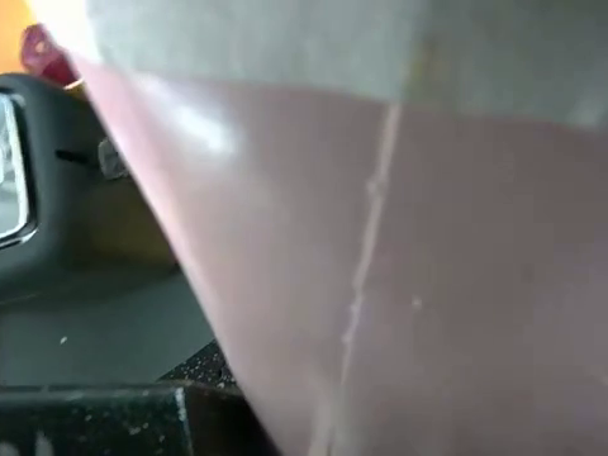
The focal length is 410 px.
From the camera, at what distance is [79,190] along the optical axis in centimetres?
26.9

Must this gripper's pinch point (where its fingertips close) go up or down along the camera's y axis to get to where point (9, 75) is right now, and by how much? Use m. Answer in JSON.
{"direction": "up", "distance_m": 0.117}

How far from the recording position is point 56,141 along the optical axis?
26.3 centimetres

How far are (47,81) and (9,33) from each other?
0.20 m

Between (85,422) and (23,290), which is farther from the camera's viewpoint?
(23,290)

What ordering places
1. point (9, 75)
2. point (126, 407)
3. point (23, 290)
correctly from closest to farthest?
point (126, 407) → point (9, 75) → point (23, 290)

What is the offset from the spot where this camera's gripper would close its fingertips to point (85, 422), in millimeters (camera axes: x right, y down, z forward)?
(-32, -3, -73)

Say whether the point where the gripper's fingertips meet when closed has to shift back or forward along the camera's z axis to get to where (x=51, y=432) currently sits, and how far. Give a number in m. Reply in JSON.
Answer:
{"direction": "back", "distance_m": 0.072}

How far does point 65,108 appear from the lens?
27.4cm

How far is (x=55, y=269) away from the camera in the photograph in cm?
27.2

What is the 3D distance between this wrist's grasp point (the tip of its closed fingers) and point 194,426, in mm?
75

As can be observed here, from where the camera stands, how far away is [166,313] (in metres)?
0.42

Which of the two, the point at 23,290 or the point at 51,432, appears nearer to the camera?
the point at 51,432

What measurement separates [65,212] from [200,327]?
0.19m

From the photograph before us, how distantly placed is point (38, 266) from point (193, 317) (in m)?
0.17

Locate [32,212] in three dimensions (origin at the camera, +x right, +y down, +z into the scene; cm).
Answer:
(-16.4, -1.0, 25.1)

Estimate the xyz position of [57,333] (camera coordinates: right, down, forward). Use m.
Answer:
(-0.260, 0.112, 0.436)

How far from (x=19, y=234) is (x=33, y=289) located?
0.252 feet

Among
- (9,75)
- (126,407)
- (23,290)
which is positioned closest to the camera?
(126,407)

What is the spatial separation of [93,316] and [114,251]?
0.17 m

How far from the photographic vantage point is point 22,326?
17.48 inches

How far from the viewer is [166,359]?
413 millimetres

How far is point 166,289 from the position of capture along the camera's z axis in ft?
1.38

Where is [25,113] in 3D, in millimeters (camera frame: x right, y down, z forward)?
(-173, -71, 258)

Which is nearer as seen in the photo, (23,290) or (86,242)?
(86,242)

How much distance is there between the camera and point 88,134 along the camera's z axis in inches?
11.14
